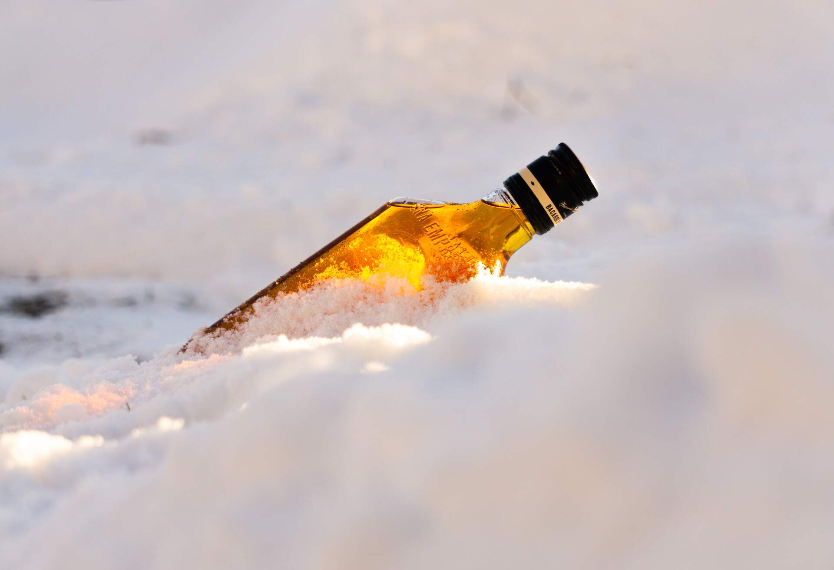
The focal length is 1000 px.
The black bottle cap at pixel <551, 188> has a width of 2.9 cm.
Measured along its longest side, the glass bottle at pixel <439, 236> is about 17.3 cm.
A straight line from the bottle neck at pixel <514, 207> to the glass bottle at pixel <439, 236> would be 3.1 cm long.
